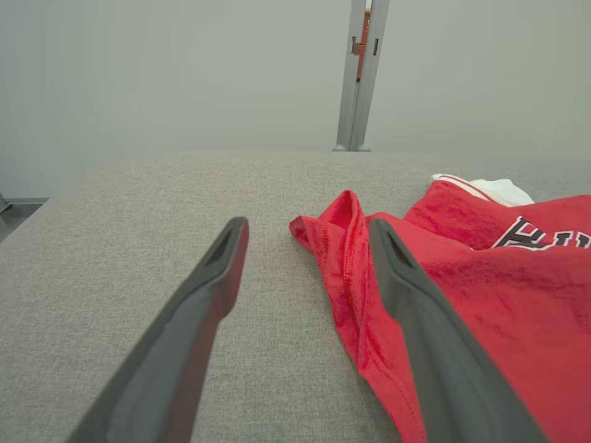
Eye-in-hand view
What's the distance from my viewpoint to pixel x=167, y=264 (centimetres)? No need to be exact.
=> 26
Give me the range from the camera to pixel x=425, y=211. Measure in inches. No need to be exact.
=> 12
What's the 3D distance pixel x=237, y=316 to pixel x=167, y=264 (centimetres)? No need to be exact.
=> 8
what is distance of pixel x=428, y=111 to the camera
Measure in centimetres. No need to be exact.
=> 77
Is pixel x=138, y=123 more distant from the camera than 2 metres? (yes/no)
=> no
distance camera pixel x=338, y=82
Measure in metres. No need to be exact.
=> 0.72
